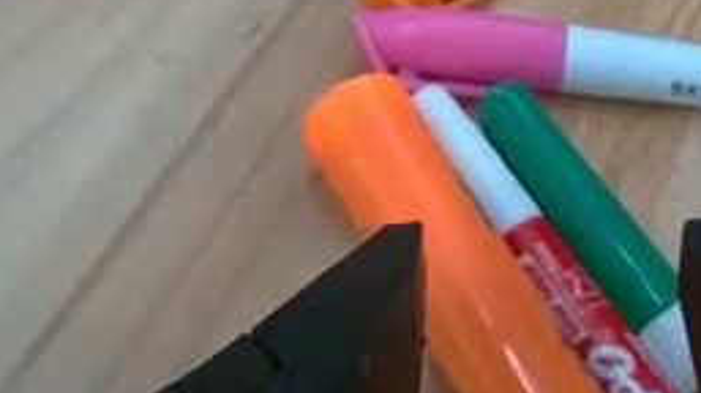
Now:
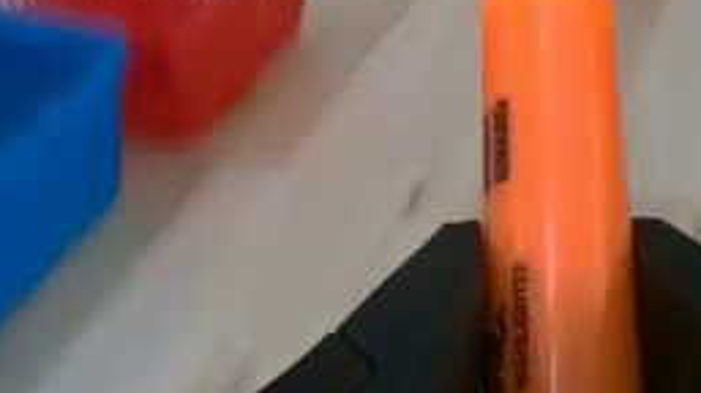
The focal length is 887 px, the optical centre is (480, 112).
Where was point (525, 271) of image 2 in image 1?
moved
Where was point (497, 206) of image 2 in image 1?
moved
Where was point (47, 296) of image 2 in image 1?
out of view
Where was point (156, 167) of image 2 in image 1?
out of view
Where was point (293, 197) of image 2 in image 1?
out of view
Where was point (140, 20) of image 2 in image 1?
out of view
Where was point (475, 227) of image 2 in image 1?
on the gripper
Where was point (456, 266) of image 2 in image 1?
on the gripper
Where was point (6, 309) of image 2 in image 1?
out of view
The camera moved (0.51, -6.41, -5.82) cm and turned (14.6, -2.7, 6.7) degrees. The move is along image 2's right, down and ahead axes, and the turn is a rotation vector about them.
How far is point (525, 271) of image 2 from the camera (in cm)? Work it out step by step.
In image 1: it moved, so can't triangulate
Depth ~ 9.3 cm
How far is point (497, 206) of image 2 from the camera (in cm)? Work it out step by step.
In image 1: it moved, so can't triangulate
Depth ~ 9.9 cm
